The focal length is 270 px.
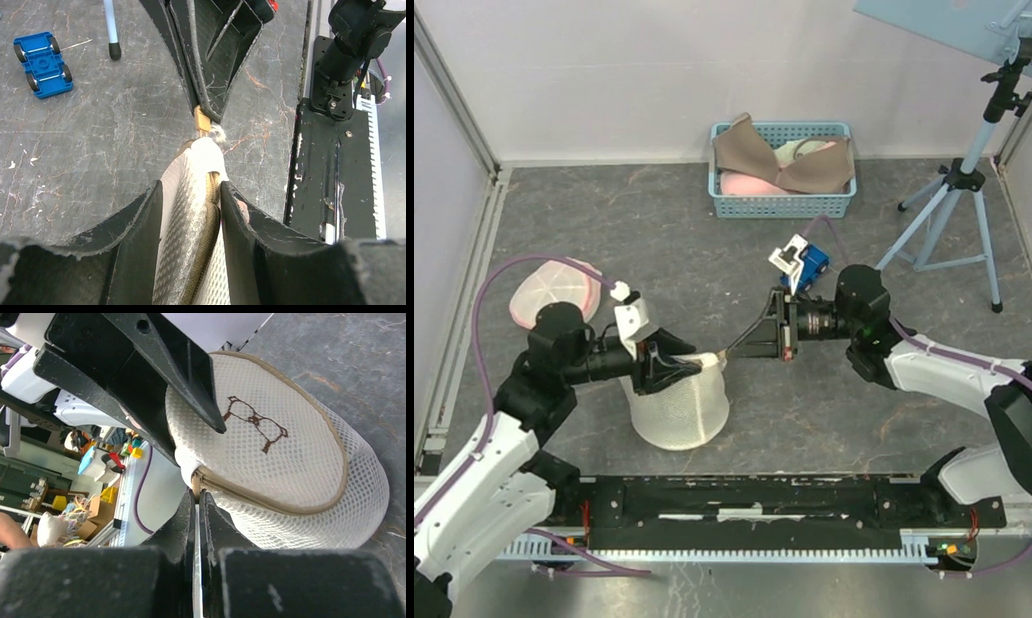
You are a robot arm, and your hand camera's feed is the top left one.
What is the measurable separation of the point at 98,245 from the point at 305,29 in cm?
62.6

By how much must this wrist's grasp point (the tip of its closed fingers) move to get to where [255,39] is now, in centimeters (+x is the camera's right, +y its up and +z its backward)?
(4.1, 9.4, -3.4)

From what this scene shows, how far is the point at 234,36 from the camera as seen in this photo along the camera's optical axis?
0.185 m

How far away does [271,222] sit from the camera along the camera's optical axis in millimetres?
91

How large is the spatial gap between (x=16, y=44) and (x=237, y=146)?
35.3 cm

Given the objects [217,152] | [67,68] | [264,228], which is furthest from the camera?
[67,68]

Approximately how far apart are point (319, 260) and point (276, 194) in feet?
1.132

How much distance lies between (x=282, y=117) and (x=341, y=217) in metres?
0.170

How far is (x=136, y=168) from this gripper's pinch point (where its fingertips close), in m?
0.226

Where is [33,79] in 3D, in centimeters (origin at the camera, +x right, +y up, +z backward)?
(-23.9, 10.3, -37.7)

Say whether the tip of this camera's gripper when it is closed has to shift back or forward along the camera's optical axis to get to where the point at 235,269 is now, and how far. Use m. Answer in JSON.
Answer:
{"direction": "back", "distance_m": 0.056}

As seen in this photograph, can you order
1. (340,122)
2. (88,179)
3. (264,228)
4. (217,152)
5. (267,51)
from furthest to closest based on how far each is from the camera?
(267,51) → (340,122) → (88,179) → (217,152) → (264,228)

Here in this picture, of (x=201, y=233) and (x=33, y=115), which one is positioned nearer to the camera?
(x=201, y=233)

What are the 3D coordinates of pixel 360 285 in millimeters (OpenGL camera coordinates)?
(18, -15, -31)

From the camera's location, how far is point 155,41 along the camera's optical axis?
0.489 meters

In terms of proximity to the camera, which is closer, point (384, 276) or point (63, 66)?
point (384, 276)

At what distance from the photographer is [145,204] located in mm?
106

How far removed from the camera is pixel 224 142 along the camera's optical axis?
1.309 feet

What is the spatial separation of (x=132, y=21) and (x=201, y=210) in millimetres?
489

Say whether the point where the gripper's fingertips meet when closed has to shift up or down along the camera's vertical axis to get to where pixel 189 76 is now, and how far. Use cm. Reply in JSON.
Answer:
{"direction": "up", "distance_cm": 6.4}

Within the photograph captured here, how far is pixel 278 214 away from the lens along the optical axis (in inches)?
14.06

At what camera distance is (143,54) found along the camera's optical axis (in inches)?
18.45

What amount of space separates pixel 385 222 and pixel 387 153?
117mm

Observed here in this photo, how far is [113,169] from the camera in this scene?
0.355 meters

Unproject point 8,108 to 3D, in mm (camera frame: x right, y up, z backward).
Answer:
(-275, 63, -378)

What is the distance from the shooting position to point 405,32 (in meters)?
0.615

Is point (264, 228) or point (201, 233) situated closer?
point (264, 228)
